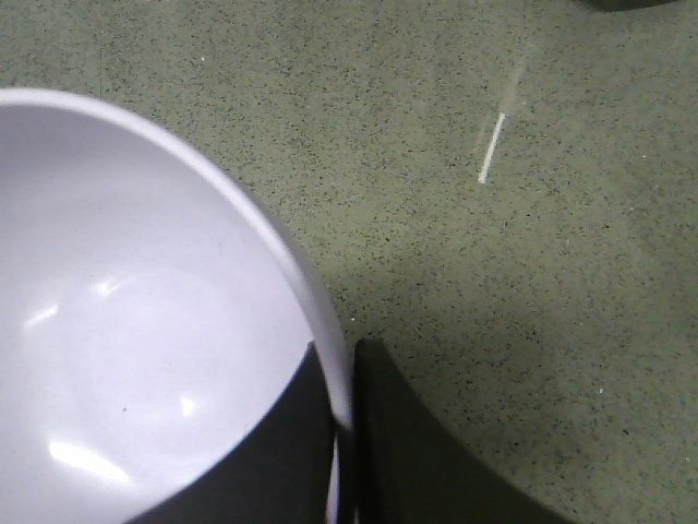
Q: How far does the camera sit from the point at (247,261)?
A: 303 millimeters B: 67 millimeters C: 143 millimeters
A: C: 143 millimeters
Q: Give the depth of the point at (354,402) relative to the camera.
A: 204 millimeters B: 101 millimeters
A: B: 101 millimeters
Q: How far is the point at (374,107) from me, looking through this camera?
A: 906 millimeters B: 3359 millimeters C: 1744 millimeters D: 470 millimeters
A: D: 470 millimeters
